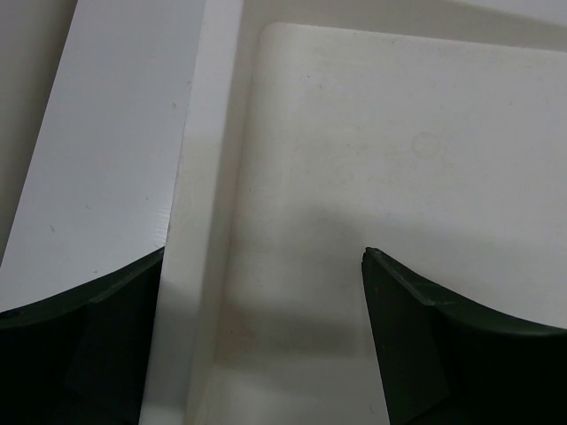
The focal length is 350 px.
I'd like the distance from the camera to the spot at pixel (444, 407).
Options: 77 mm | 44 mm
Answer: 77 mm
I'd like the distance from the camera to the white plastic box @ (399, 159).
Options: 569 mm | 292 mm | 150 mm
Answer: 150 mm
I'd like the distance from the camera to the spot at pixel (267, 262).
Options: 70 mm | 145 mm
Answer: 145 mm
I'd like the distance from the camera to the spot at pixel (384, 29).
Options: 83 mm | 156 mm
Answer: 156 mm
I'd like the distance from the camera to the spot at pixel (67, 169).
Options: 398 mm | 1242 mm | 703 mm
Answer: 398 mm
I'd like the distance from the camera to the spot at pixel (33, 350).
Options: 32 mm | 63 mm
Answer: 63 mm
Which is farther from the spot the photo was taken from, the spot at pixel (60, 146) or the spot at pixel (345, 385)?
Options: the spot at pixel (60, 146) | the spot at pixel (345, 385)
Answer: the spot at pixel (60, 146)
